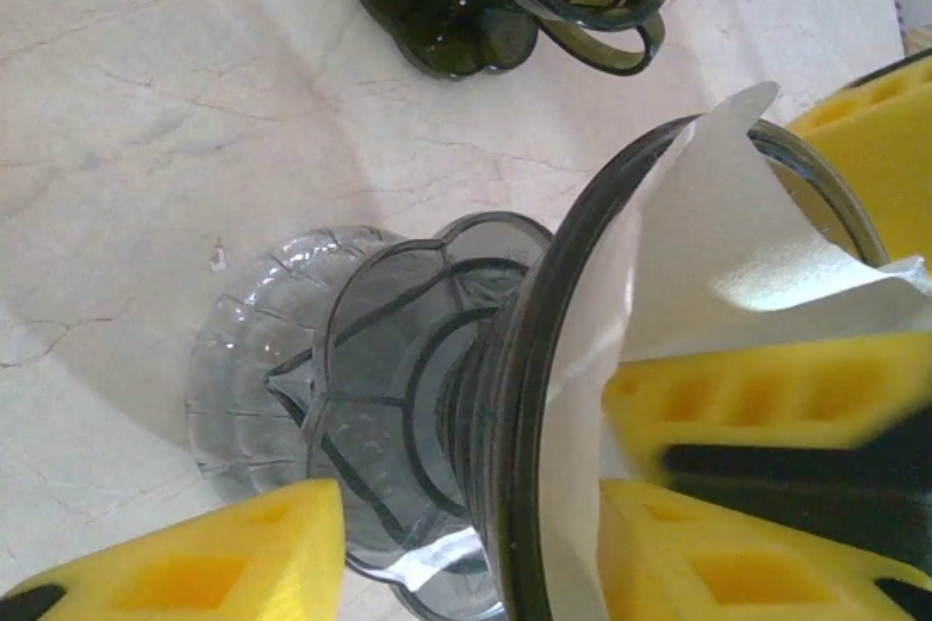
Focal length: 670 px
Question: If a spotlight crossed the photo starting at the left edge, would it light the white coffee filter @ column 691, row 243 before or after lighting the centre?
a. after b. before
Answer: a.

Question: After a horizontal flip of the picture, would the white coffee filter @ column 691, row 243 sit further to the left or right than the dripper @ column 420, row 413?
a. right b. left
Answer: b.

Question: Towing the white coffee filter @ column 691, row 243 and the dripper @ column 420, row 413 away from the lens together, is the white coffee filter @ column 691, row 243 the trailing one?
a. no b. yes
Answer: b.

